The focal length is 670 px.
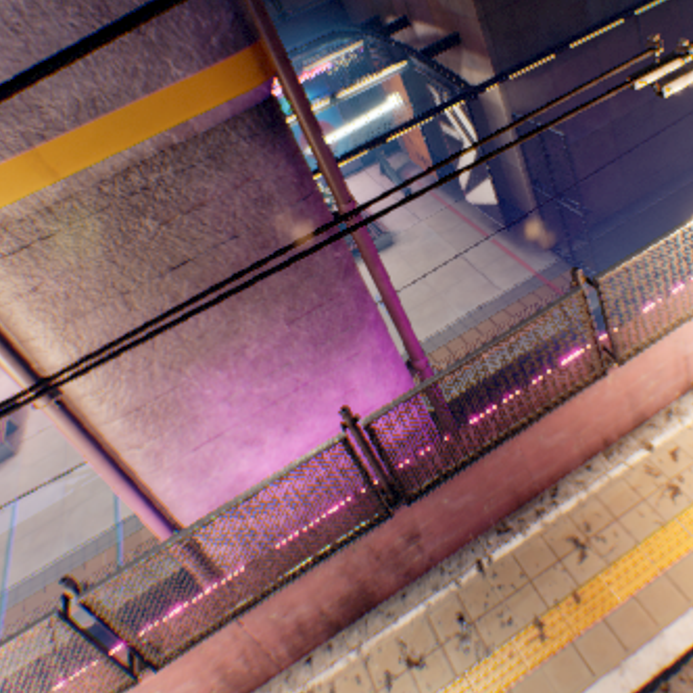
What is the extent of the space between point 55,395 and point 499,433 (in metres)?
4.41

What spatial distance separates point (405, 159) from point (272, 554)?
24.6m

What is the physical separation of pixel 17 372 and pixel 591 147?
1668 cm

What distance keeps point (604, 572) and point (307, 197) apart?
4563 mm

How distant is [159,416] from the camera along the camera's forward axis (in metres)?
7.29

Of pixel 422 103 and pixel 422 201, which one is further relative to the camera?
pixel 422 201

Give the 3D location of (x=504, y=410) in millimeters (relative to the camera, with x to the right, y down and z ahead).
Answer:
(1540, 572, 6447)

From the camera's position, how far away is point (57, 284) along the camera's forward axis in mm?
6248

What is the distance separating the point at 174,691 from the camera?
6.87 meters

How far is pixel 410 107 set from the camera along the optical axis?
2178cm

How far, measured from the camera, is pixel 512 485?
23.3ft

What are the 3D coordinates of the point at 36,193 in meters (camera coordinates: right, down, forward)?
(-2.50, -1.31, 5.72)

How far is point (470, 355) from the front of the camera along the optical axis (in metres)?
5.94

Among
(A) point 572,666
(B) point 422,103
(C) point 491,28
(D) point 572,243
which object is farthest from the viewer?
(B) point 422,103

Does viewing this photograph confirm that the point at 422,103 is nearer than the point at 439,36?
No

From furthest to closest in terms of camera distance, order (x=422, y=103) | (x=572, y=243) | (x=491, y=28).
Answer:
(x=422, y=103) → (x=572, y=243) → (x=491, y=28)

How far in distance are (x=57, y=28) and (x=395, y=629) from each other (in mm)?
6135

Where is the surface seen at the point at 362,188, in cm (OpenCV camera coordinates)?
(76, -688, 2814)

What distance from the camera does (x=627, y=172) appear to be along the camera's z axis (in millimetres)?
19374

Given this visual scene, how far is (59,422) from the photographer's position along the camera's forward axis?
292 inches

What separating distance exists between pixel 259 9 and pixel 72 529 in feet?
55.6

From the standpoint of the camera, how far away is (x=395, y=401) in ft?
19.5

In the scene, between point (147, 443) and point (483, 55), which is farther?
point (483, 55)
